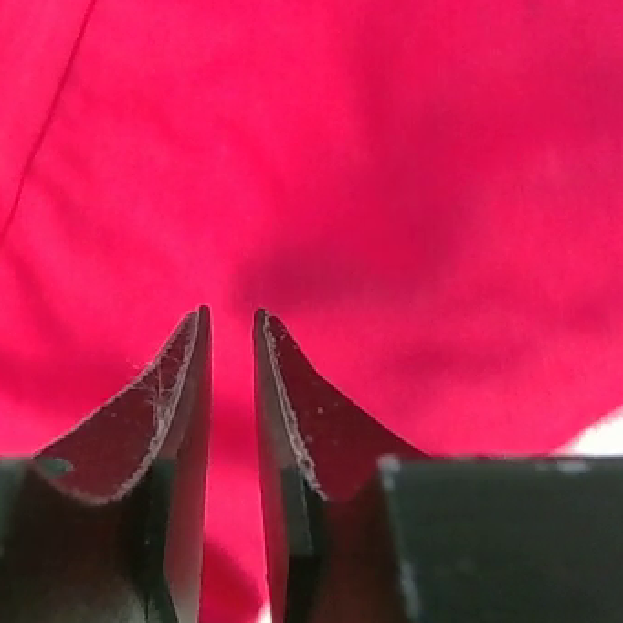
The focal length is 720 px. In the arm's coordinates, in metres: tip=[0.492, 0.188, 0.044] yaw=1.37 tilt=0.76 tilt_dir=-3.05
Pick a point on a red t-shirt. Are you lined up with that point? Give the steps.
Red t-shirt: pixel (439, 79)
Spot straight below the gripper: (255, 306)
Gap right in the picture ≈ 0.040 m
Gap up in the picture ≈ 0.052 m
Picture right, in the arm's axes = (cos(yaw), sin(yaw)) = (cos(1.37), sin(1.37)) = (0.199, 0.980)
Picture up, in the arm's axes = (-sin(yaw), cos(yaw)) = (-0.980, 0.199)
Move = gap right * picture right + gap up * picture up = 0.040 * (0.199, 0.980) + 0.052 * (-0.980, 0.199) = (-0.043, 0.050) m
New position = tip + move = (0.492, 0.188) + (-0.043, 0.050) = (0.449, 0.238) m
Distance to move = sqrt((-0.043)^2 + 0.050^2) = 0.066 m
Lined up (within 0.02 m)? 0.066 >= 0.02, so no
